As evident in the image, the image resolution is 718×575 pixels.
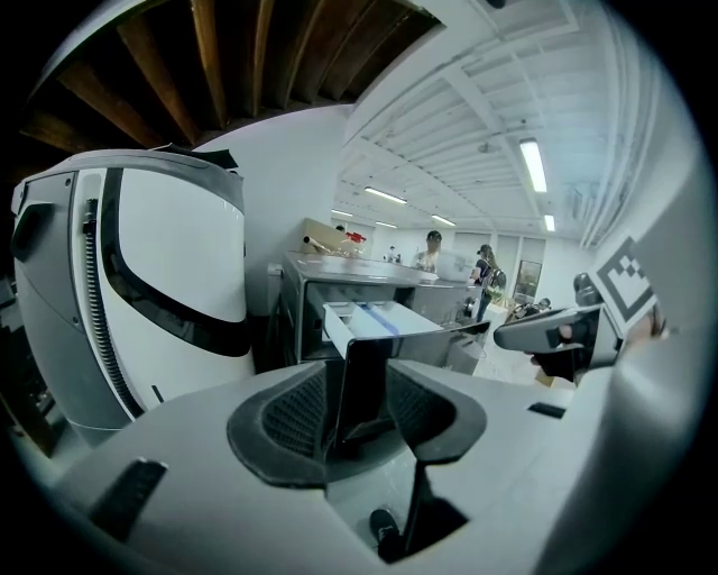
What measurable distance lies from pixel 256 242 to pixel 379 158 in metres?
2.492

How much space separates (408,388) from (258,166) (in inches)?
67.05

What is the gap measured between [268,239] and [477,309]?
61.05 inches

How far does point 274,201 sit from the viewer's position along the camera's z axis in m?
1.302

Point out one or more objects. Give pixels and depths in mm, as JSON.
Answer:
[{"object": "drawer", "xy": [376, 320], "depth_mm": 255}]

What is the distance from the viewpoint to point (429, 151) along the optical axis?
2058mm

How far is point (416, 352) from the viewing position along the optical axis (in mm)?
121

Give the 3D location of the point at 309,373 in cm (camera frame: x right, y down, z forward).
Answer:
(-2.6, 4.8, 8.3)

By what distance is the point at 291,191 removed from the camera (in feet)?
4.468

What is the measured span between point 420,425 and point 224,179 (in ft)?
1.659

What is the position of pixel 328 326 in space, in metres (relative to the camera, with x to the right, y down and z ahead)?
(-0.044, 0.062, 0.244)

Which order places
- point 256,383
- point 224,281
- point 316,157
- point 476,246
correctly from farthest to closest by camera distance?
1. point 476,246
2. point 316,157
3. point 224,281
4. point 256,383

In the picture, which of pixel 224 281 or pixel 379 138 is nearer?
pixel 224 281

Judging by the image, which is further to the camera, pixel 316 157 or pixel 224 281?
pixel 316 157

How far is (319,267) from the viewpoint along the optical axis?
0.333 metres

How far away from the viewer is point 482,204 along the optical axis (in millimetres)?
3442

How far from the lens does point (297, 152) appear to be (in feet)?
4.158

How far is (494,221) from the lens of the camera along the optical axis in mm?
4193
